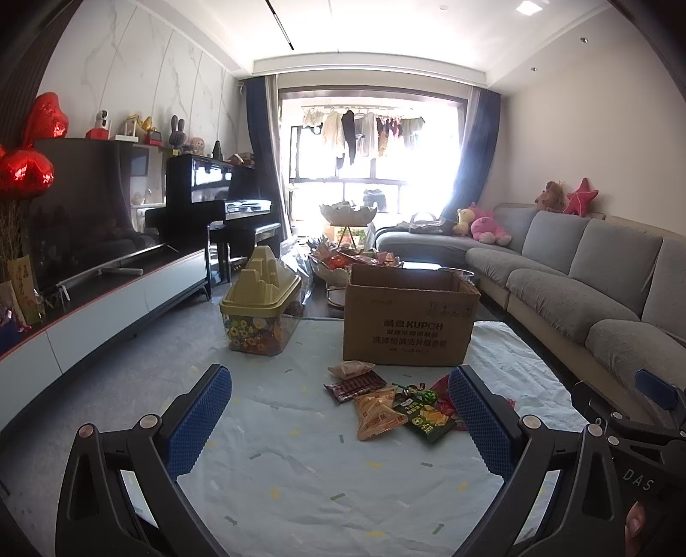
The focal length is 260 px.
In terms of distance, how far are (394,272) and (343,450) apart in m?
0.373

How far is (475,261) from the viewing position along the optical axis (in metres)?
1.780

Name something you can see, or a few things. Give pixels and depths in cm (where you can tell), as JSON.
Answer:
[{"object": "open cardboard box", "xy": [409, 318], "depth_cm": 42.8}, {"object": "yellow mountain-shaped lid", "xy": [259, 300], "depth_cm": 45.8}, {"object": "TV stand", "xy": [106, 308]}]

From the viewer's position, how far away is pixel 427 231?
2260 mm

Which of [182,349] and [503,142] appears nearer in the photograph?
[182,349]

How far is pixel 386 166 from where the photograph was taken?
3982 mm

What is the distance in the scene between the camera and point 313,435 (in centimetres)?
30.7

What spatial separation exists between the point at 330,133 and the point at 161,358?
3.346 metres

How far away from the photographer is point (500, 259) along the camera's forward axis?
150.9cm

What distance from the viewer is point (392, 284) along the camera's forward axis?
0.558 m

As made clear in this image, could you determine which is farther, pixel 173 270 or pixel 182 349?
pixel 173 270

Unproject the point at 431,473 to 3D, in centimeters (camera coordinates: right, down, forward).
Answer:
(10.8, 21.5, 24.3)

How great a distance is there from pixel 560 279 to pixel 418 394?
4.249 ft

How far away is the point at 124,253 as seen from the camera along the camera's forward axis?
122.0cm

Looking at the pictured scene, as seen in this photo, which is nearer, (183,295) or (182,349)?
(182,349)

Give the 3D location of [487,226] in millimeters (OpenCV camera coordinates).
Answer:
(1447, -643, 2245)

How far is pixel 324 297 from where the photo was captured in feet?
2.619

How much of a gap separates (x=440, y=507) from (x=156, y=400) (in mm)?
1060
